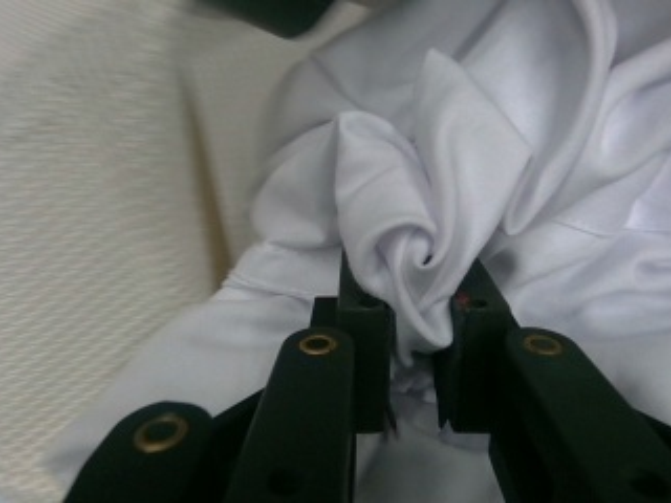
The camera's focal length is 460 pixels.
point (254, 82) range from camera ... 0.189 m
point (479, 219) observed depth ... 0.084 m
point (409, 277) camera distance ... 0.083 m
